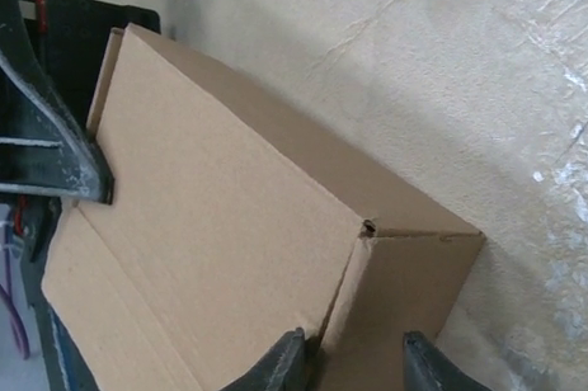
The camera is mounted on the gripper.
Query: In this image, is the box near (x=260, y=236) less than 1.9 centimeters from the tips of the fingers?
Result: no
